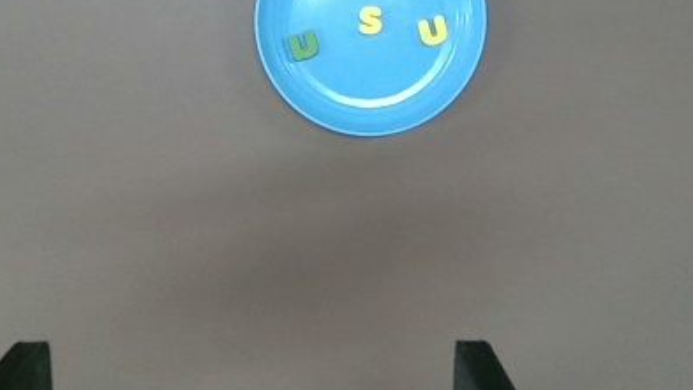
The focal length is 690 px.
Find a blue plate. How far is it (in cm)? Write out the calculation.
Position in the image: (369, 18)
Edges: (256, 20), (485, 20)
Size in the image = 485 - 256 = 229 px
Actual size ≈ 19.6 cm
Distance = focal length * actual size / size in the image = 690 * 19.6 / 229 = 59.1 cm
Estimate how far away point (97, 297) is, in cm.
64.1
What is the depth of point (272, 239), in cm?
63.3
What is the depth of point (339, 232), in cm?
63.2
